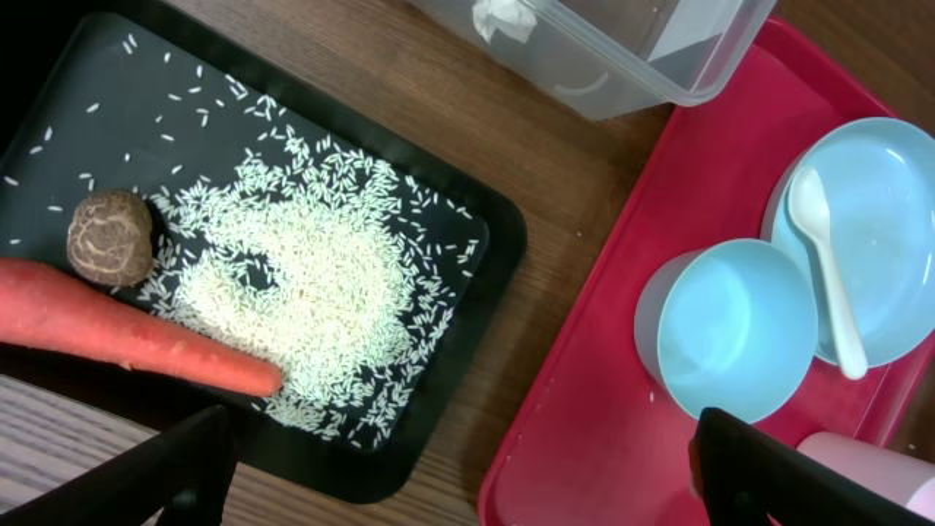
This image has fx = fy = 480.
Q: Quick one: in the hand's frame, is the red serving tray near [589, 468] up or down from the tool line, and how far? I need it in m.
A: 0.201m down
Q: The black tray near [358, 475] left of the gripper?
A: Yes
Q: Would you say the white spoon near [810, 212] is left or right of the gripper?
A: Right
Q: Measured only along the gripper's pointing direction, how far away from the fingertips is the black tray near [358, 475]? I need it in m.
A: 0.129m
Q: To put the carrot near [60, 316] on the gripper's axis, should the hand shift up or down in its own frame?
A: Down
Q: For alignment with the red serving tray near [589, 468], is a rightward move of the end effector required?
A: Yes
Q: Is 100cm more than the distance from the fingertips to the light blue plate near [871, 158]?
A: Yes
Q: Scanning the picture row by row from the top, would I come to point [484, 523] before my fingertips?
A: No
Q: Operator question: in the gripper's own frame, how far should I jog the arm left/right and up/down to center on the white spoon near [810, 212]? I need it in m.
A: 0.246m right, 0.043m down
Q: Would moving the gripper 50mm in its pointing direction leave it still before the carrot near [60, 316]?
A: Yes
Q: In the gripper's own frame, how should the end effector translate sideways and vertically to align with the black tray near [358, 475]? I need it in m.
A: 0.066m left, 0.167m down
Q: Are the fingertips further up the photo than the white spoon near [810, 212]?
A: No
